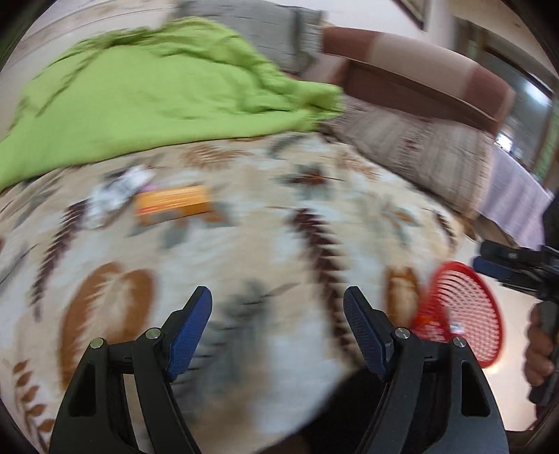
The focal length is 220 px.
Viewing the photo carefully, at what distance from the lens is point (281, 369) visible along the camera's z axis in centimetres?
16.3

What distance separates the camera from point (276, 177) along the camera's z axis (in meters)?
0.400

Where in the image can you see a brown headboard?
[419,70]

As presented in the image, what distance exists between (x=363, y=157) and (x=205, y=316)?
62.6cm

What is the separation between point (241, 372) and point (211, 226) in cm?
18.4

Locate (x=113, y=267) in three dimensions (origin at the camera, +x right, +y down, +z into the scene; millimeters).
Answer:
(-194, 41, 196)

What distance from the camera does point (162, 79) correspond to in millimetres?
431

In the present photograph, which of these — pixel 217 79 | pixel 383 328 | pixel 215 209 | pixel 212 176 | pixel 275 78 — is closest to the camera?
pixel 383 328

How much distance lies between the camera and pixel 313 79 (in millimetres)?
794

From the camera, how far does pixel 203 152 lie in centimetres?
44.0

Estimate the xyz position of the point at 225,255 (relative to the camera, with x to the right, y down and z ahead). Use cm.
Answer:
(-6.1, 2.6, 24.2)

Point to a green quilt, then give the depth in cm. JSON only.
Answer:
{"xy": [139, 97], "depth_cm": 39.9}

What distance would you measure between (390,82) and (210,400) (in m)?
1.046

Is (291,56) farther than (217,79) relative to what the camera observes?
Yes

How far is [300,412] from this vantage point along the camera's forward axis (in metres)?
0.142

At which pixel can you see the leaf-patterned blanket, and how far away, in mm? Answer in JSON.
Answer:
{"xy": [279, 217], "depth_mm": 310}

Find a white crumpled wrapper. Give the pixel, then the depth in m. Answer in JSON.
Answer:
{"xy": [118, 188], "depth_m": 0.246}

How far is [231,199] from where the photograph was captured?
0.316 m

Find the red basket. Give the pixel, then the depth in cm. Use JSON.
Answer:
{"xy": [454, 267], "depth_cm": 28.8}

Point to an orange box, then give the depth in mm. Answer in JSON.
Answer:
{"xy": [171, 206], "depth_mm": 261}

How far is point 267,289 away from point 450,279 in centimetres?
29.7

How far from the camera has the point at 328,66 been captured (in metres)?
0.740

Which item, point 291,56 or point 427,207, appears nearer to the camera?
point 427,207
